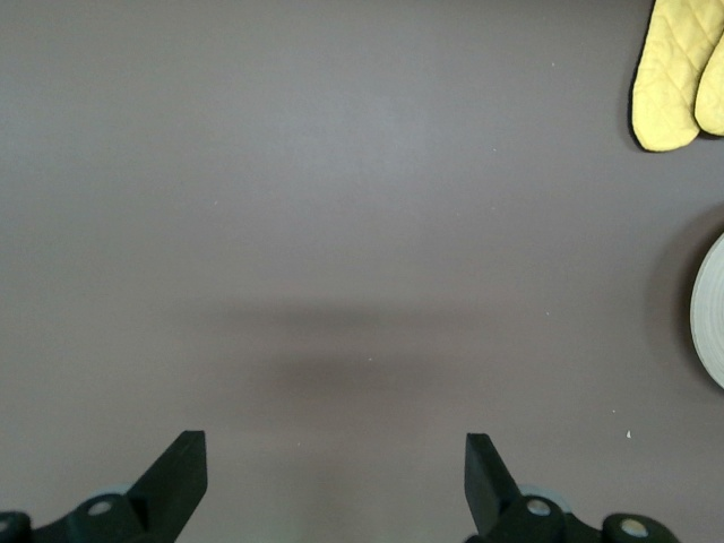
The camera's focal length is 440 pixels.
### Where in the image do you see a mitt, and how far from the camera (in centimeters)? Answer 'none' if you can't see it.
(677, 72), 54.7 cm

